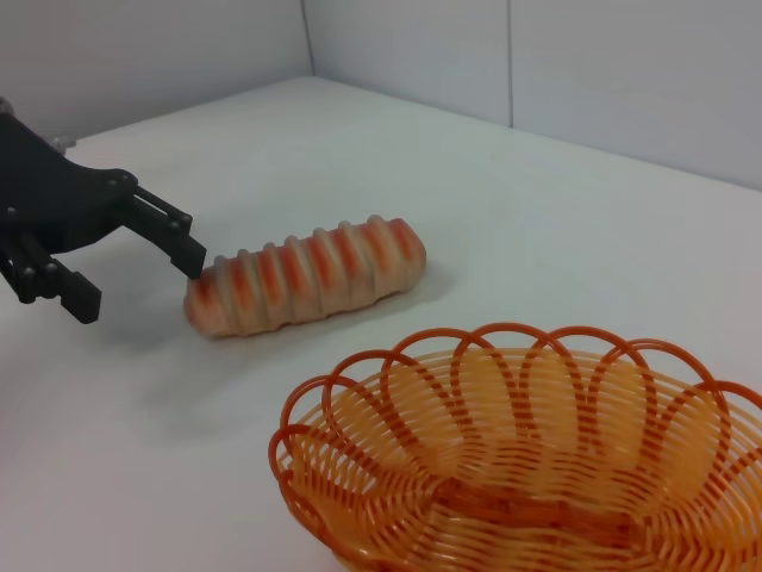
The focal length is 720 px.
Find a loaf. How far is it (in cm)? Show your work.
Position in the image: (337, 271)
Edge pixels: (184, 309), (422, 246)
Apparent size = √((422 − 184)² + (309 − 246)²) = 246 px
Physical size ≈ 14.4 cm
Distance from the camera = focal length × physical size / apparent size = 720 × 14.4 / 246 = 42.1 cm
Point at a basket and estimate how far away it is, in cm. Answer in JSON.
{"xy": [543, 455], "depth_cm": 29.5}
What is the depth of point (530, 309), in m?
0.408
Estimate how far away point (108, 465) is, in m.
0.339
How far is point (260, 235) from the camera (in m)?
0.546
